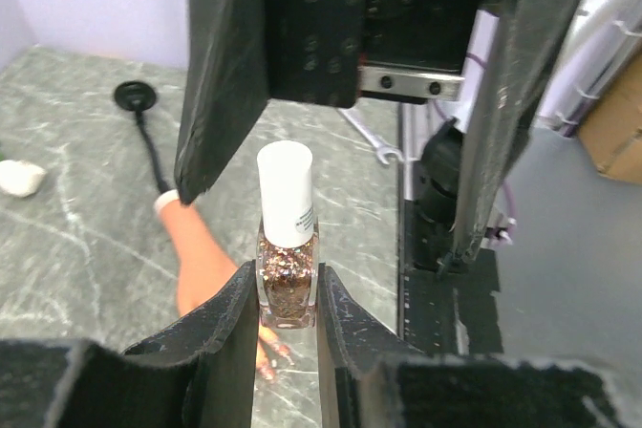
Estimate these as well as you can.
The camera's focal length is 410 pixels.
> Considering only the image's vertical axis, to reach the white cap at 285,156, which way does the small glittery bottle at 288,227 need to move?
Up
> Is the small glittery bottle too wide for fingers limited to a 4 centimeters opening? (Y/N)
N
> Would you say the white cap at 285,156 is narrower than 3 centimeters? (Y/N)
Y
